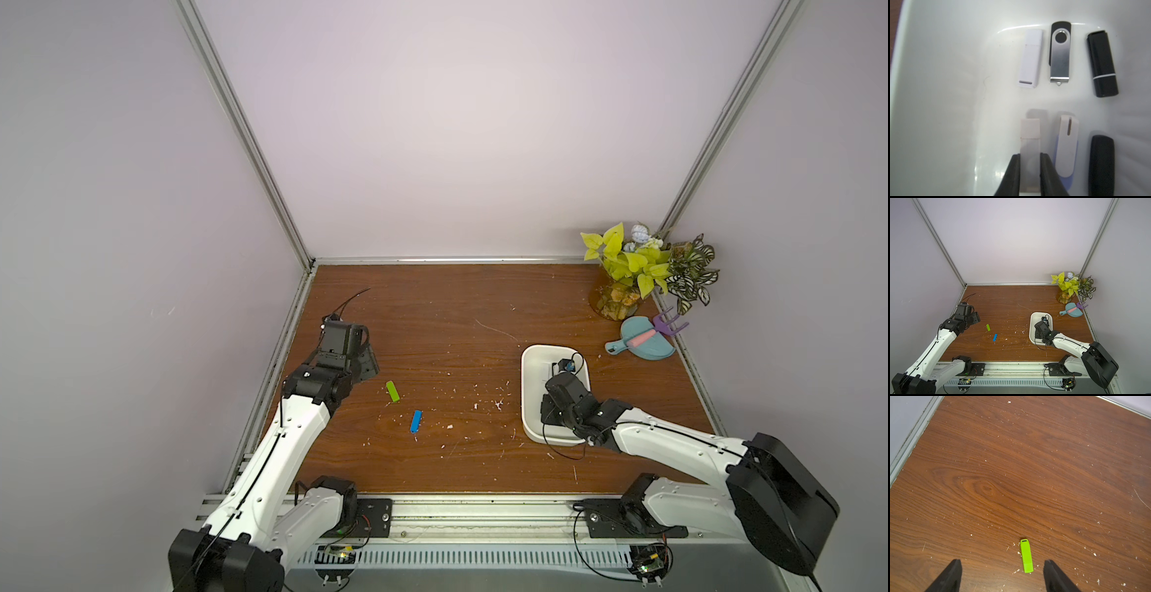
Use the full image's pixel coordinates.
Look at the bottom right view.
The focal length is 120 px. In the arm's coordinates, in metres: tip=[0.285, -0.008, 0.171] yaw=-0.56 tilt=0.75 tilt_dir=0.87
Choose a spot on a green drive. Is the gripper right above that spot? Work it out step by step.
Green drive: at (1026, 556)
Where the gripper would land: (993, 539)
Gap right in the image ≈ 0.065 m
Gap up in the image ≈ -0.029 m
Image right, in the arm's axes = (cos(yaw), sin(yaw)) = (cos(-0.56), sin(-0.56)) = (0.847, -0.531)
Image up, in the arm's axes = (-sin(yaw), cos(yaw)) = (0.531, 0.847)
Move = gap right · image right + gap up · image up = 0.065 · (0.847, -0.531) + (-0.029) · (0.531, 0.847) = (0.040, -0.059) m
New position = tip + move = (0.285, -0.008) + (0.040, -0.059) = (0.325, -0.067) m
Length of the move = √(0.040² + (-0.059)²) = 0.071 m
Lined up (within 0.02 m)? 0.071 ≥ 0.02, so no
